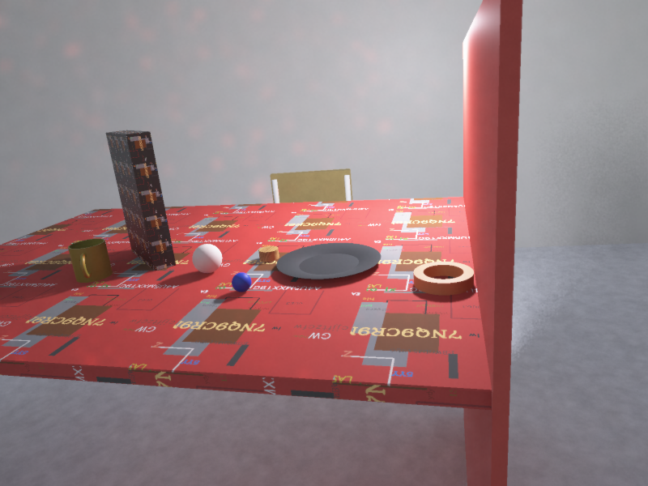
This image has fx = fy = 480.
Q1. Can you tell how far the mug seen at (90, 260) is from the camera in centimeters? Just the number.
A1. 110.8

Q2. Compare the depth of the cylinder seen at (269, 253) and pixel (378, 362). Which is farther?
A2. cylinder seen at (269, 253)

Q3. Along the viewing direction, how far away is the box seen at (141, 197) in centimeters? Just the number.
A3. 110.2

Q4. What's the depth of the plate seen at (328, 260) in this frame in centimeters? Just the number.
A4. 110.6

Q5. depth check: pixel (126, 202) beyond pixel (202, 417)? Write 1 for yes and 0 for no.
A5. 0

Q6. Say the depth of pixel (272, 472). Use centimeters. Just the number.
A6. 166.7

